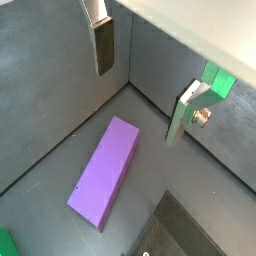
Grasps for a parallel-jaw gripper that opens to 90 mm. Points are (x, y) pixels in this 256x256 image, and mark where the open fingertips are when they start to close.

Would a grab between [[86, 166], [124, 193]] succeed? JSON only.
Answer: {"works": true}

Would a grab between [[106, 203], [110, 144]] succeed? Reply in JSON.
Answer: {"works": false, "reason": "too_narrow"}

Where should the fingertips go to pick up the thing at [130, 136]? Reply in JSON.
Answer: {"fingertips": [[88, 158], [129, 185]]}

